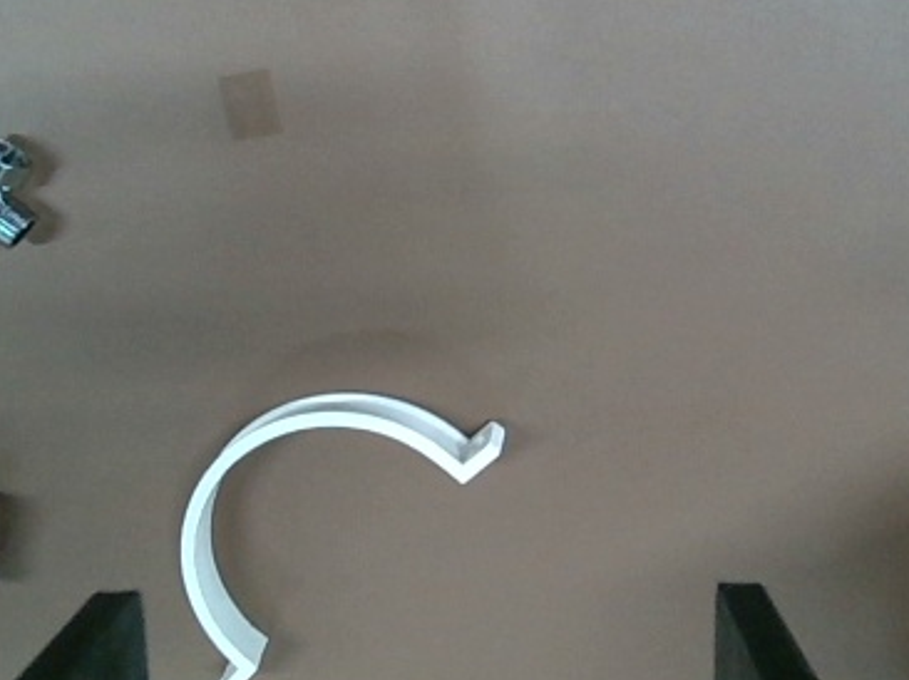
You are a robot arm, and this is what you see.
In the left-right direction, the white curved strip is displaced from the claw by 4 centimetres left.
